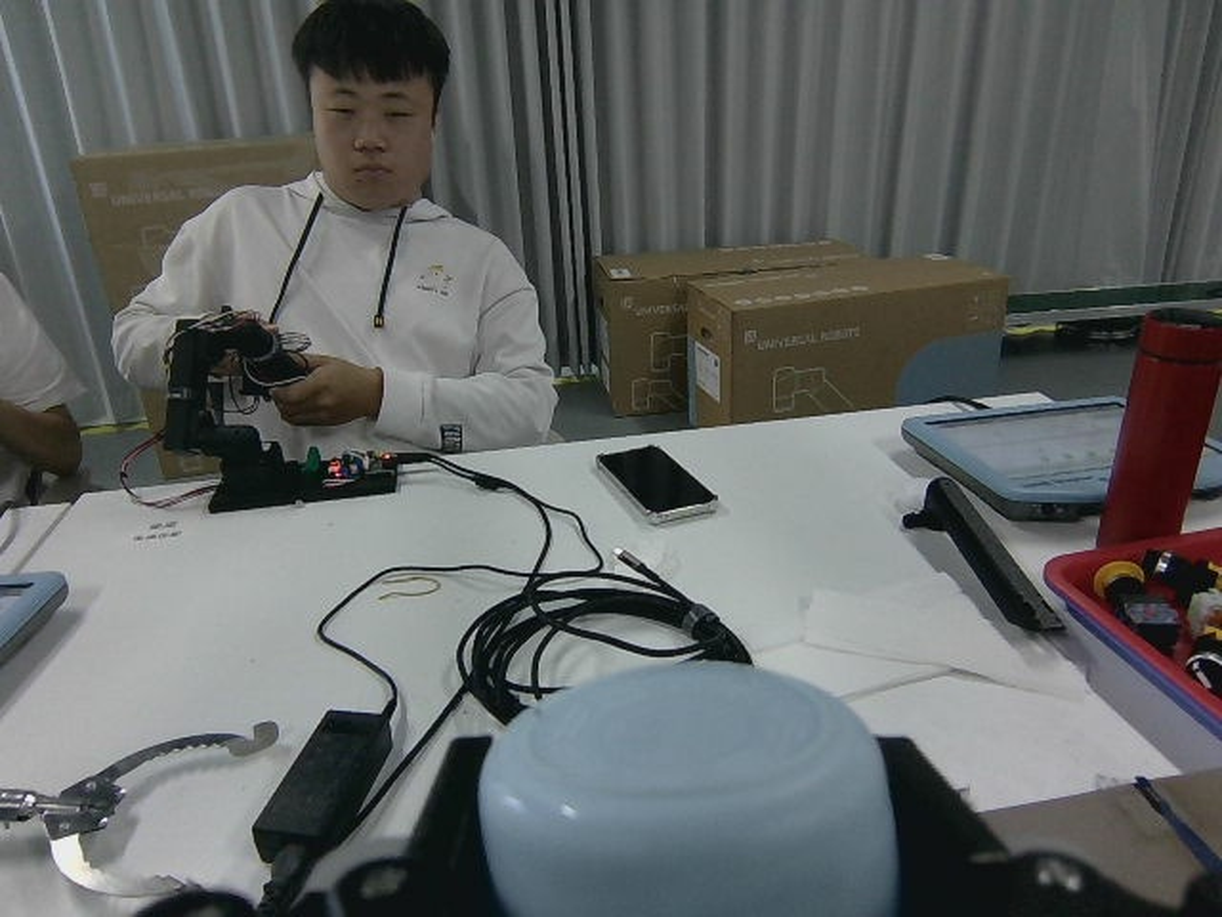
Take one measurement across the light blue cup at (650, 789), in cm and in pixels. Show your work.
Physical span: about 5.4 cm
Edge pixels: (480, 789), (886, 789)
Span in the image = 886 - 480 = 406 px
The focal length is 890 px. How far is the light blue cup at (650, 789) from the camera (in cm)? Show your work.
Distance from the camera = focal length * physical span / span in the image = 890 * 5.4 / 406 = 11.8 cm
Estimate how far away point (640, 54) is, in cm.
292.0
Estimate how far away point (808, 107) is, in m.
3.067
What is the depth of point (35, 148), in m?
2.769
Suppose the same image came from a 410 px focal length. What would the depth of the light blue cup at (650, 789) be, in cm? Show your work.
Distance from the camera = focal length * physical span / span in the image = 410 * 5.4 / 406 = 5.5 cm
